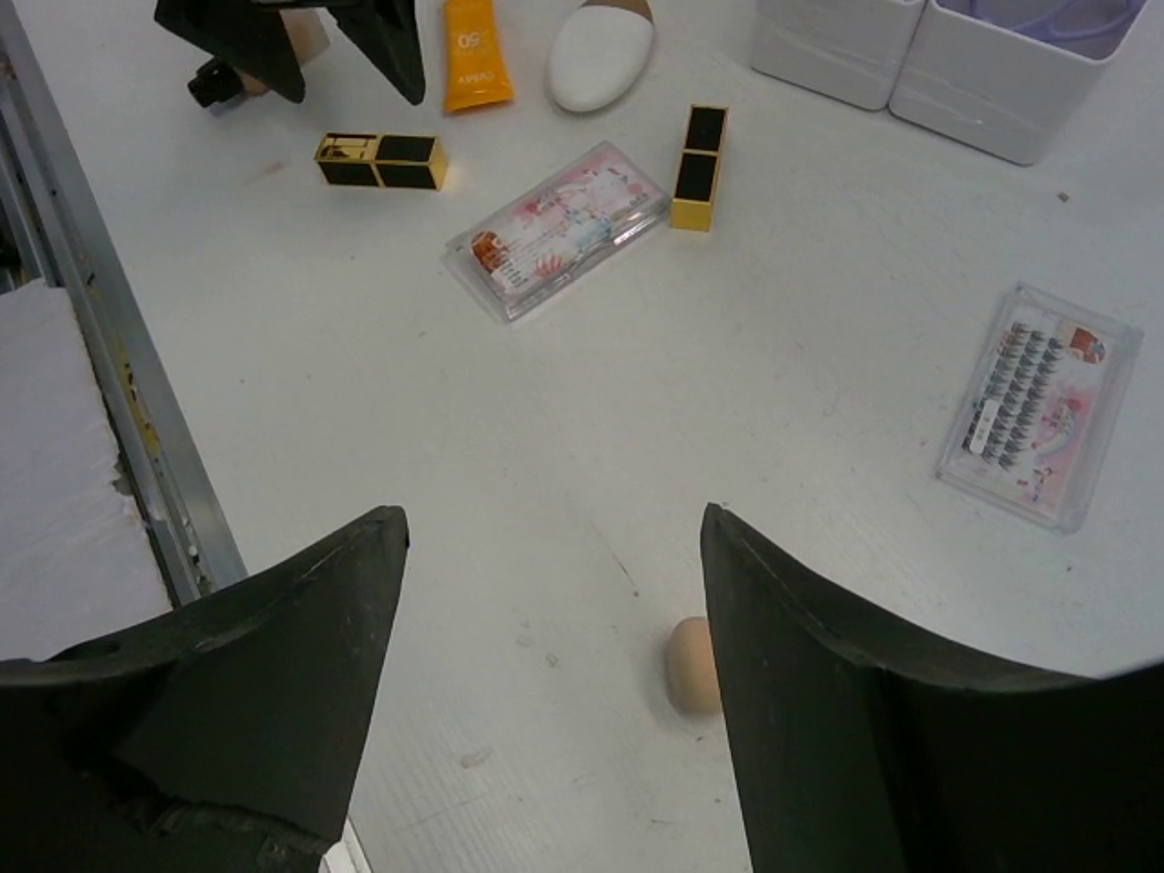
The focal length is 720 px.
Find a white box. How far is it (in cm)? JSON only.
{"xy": [839, 50], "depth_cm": 40.9}
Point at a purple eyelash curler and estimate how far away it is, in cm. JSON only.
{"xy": [1044, 35], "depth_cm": 37.2}
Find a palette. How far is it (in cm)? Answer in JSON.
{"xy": [1037, 417], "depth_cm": 34.6}
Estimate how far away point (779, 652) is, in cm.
9.5
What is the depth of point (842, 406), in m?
0.357
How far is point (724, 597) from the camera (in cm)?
12.8
